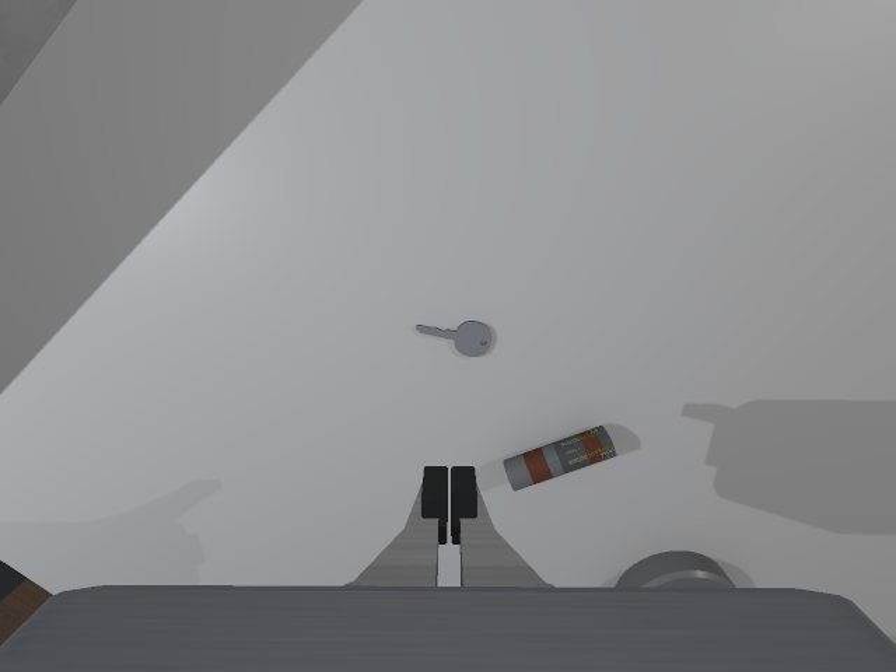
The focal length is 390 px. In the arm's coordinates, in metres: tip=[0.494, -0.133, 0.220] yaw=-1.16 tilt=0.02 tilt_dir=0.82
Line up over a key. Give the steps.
Key: at (464, 336)
Spot straight below the gripper: (450, 350)
Gap right in the picture ≈ 0.008 m
Gap up in the picture ≈ 0.011 m
Picture right, in the arm's axes = (cos(yaw), sin(yaw)) = (cos(-1.16), sin(-1.16)) = (0.399, -0.917)
Picture up, in the arm's axes = (-sin(yaw), cos(yaw)) = (0.917, 0.399)
Move = gap right × picture right + gap up × picture up = 0.008 × (0.399, -0.917) + 0.011 × (0.917, 0.399) = (0.013, -0.003) m
Target = tip + move = (0.494, -0.133) + (0.013, -0.003) = (0.507, -0.136) m
Distance to move = √(0.013² + (-0.003)²) = 0.013 m
Lined up before the move (within 0.02 m)? 0.013 < 0.02, so yes
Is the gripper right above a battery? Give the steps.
Battery: at (559, 458)
Spot straight below the gripper: (450, 350)
Gap right in the picture ≈ 0.069 m
Gap up in the picture ≈ -0.066 m
Picture right, in the arm's axes = (cos(yaw), sin(yaw)) = (cos(-1.16), sin(-1.16)) = (0.399, -0.917)
Picture up, in the arm's axes = (-sin(yaw), cos(yaw)) = (0.917, 0.399)
Move = gap right × picture right + gap up × picture up = 0.069 × (0.399, -0.917) + (-0.066) × (0.917, 0.399) = (-0.033, -0.090) m
Target = tip + move = (0.494, -0.133) + (-0.033, -0.090) = (0.461, -0.223) m
Distance to move = √((-0.033)² + (-0.090)²) = 0.096 m
Lined up (within 0.02 m)? 0.096 ≥ 0.02, so no
